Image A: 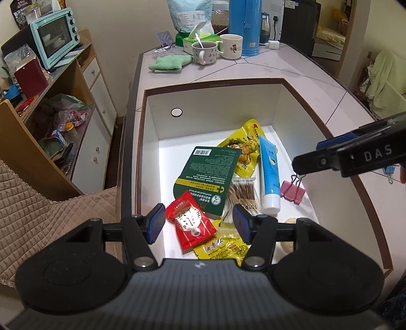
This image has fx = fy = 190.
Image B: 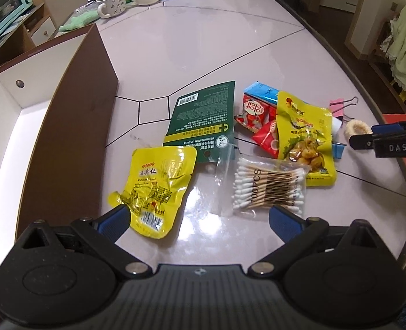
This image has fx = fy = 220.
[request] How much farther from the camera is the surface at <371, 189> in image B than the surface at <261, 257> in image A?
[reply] 161 mm.
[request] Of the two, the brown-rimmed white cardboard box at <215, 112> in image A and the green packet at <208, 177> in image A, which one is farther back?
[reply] The brown-rimmed white cardboard box.
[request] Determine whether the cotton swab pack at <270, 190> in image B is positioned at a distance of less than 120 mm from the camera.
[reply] No.
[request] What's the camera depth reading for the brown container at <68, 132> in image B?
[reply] 181 mm.
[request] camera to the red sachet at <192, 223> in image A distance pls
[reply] 250 mm.
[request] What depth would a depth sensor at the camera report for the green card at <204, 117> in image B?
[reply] 252 mm.
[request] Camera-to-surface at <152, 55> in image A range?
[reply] 686 mm.
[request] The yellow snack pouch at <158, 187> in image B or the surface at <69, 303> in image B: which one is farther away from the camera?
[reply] The yellow snack pouch at <158, 187> in image B.
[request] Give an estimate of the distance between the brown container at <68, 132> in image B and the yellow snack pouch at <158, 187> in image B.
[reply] 109 mm.
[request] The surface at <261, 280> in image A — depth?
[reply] 49 mm.
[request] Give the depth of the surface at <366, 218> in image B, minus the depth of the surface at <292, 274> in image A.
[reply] 159 mm.
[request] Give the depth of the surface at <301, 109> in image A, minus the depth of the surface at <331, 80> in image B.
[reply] -49 mm.
